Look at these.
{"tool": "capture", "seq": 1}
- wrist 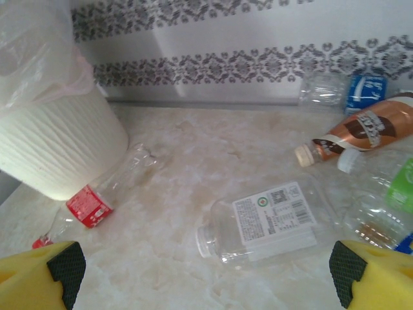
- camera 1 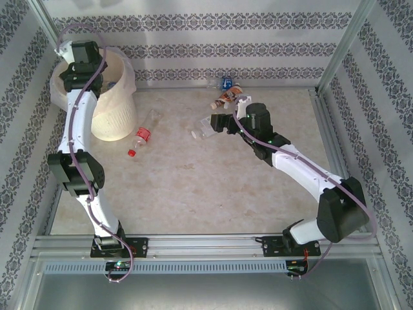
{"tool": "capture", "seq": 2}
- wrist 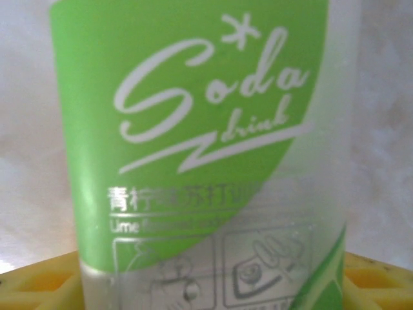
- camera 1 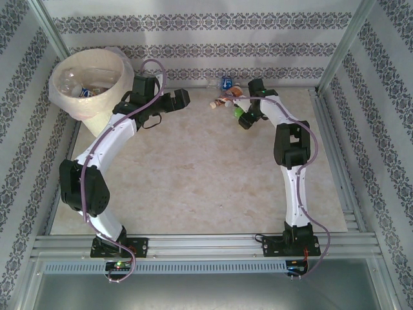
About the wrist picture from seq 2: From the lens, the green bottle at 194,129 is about 5.3 cm away.
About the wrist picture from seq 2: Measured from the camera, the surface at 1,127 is 8.2 cm away.
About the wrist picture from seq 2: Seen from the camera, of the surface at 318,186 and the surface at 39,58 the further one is the surface at 39,58.
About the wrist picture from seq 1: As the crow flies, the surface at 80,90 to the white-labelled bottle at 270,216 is 35.9 cm.
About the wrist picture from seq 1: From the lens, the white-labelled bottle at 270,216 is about 29.6 cm away.
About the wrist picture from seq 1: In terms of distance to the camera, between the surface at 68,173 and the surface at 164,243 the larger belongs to the surface at 68,173.
